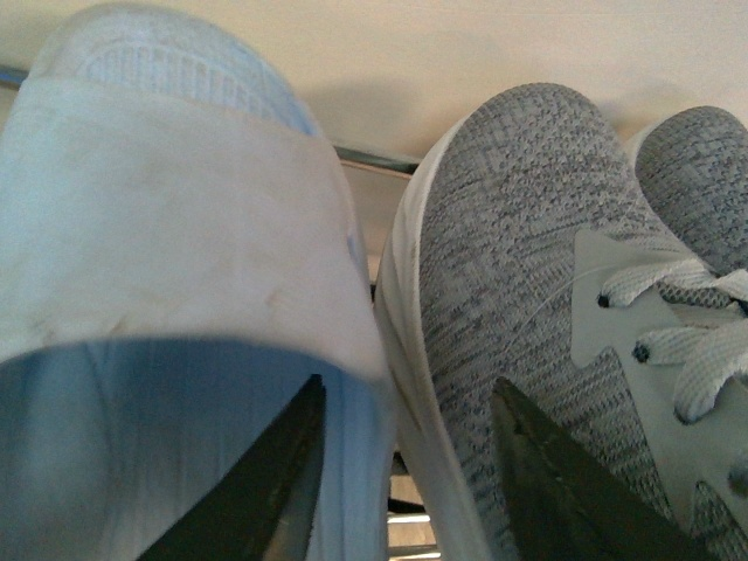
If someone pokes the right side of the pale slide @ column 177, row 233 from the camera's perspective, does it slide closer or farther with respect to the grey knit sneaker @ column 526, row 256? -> Farther.
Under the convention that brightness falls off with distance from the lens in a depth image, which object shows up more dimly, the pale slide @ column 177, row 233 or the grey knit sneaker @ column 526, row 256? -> The grey knit sneaker.
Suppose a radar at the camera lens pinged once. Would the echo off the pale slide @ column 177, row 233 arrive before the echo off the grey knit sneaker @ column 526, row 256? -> Yes.
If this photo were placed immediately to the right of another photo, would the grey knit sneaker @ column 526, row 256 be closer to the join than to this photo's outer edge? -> No.
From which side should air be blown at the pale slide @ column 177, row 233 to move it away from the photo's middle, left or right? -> Right.
